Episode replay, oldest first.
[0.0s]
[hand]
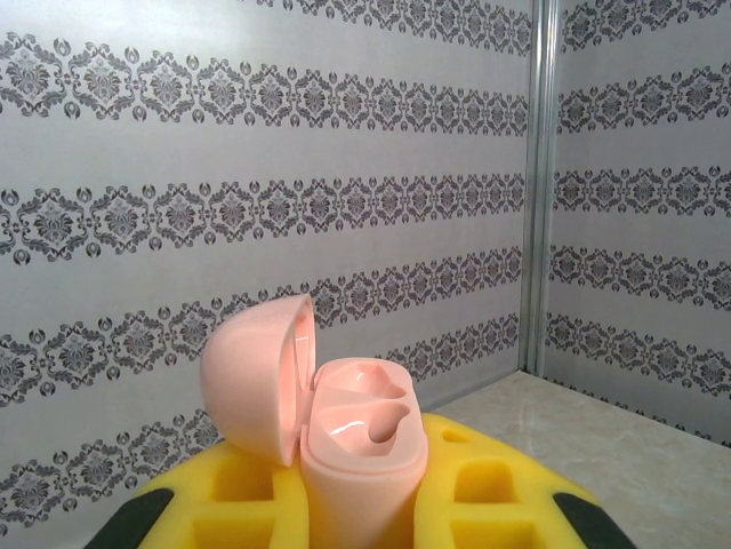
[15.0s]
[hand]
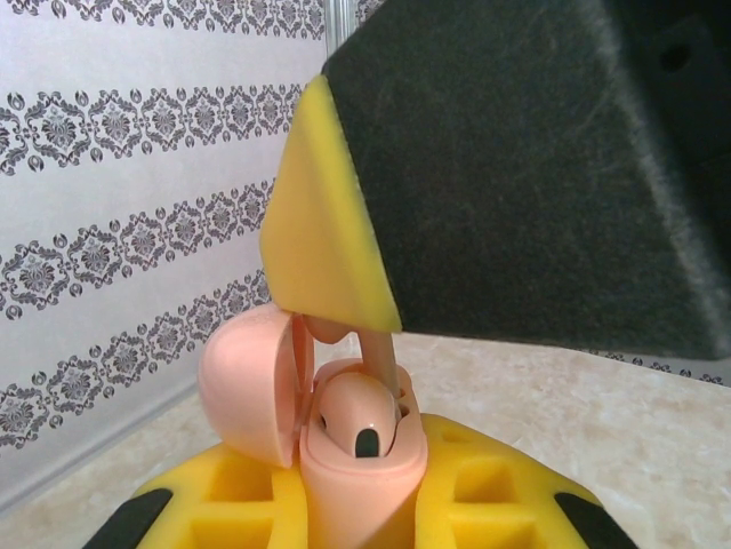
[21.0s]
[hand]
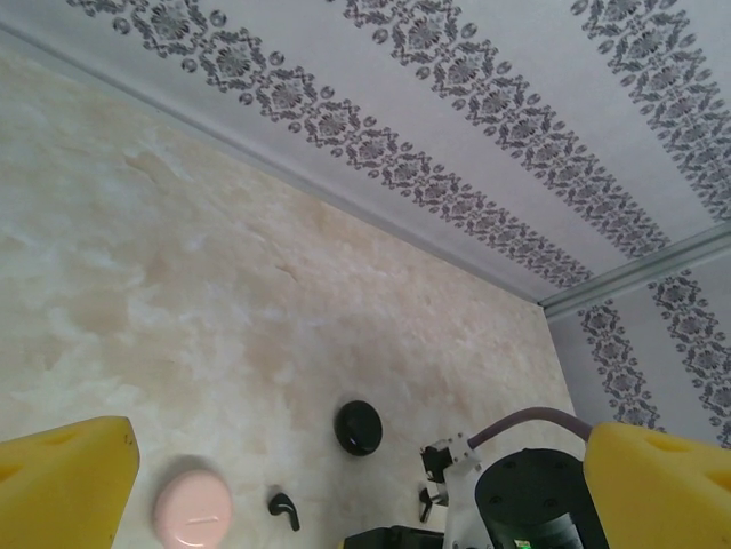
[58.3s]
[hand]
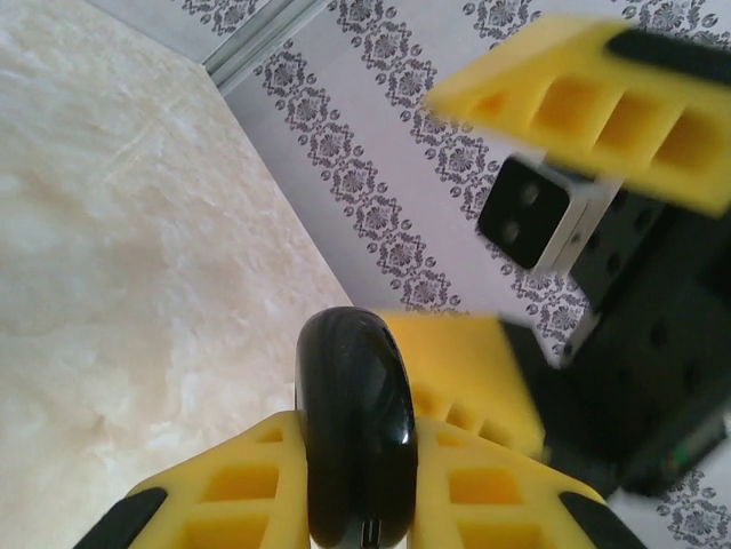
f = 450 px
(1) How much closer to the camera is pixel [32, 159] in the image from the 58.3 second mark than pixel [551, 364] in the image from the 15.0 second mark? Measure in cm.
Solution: 36.9 cm
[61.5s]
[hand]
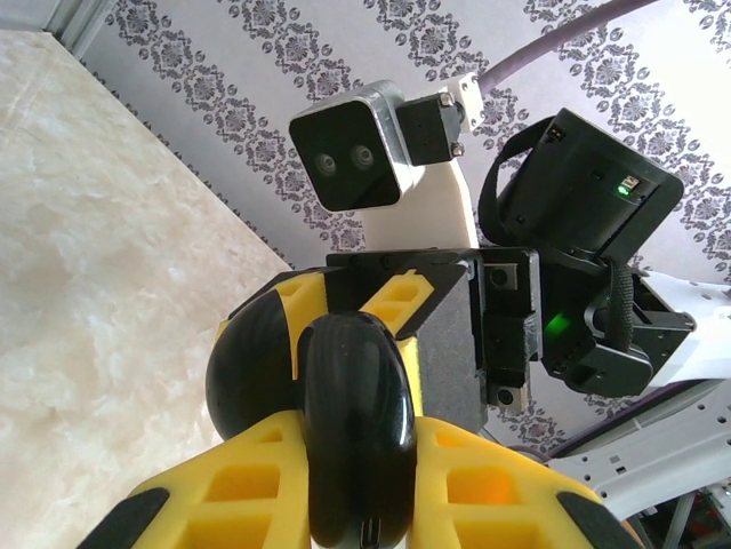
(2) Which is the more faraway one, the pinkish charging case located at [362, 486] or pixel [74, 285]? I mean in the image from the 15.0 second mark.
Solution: pixel [74, 285]
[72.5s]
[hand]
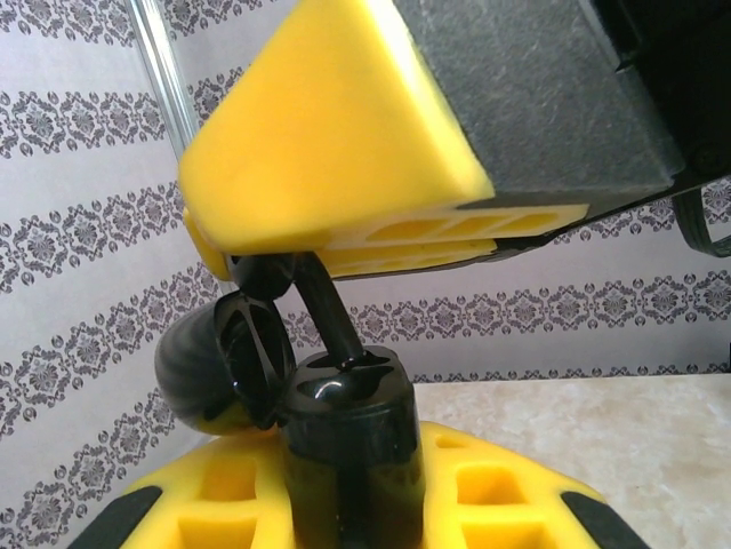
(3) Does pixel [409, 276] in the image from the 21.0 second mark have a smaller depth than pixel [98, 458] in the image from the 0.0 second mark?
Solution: nope
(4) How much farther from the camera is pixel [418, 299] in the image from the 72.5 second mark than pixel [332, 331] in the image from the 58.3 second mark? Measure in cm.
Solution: 62.7 cm
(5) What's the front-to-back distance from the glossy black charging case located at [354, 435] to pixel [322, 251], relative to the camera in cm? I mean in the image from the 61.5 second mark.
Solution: 63.2 cm
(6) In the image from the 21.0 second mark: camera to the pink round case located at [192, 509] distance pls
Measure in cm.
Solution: 28.0 cm
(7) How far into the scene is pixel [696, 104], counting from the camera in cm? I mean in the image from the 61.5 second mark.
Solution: 55.6 cm
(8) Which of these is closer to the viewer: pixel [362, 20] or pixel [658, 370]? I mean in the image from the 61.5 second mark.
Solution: pixel [658, 370]
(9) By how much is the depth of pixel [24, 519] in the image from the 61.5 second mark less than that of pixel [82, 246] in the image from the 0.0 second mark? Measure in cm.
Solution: 20.7 cm
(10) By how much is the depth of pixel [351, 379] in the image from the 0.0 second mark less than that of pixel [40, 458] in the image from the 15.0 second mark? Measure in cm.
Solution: 38.0 cm
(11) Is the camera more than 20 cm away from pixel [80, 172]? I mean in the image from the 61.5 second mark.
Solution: yep
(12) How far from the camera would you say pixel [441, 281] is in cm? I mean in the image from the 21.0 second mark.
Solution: 64.5 cm
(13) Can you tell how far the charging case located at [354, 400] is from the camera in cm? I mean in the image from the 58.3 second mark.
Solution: 7.3 cm
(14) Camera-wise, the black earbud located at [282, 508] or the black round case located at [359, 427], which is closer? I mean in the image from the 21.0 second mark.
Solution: the black earbud
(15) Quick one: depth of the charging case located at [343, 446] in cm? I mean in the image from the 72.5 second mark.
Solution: 5.5 cm
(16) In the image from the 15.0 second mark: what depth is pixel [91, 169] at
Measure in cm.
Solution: 47.4 cm
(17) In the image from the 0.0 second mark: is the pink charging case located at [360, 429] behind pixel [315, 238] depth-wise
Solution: nope
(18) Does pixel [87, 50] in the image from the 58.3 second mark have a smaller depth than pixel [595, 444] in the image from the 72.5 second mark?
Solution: yep
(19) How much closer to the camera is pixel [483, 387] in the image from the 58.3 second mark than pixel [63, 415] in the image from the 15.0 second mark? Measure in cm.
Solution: 35.6 cm
